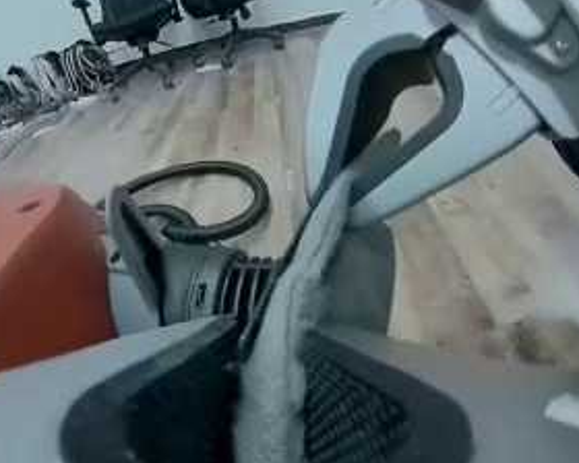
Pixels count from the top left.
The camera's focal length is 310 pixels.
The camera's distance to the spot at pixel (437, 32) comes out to 11 cm.
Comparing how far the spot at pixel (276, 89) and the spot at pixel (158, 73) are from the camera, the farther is the spot at pixel (158, 73).
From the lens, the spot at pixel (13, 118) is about 186 cm away.
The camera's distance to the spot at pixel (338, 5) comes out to 207 cm.
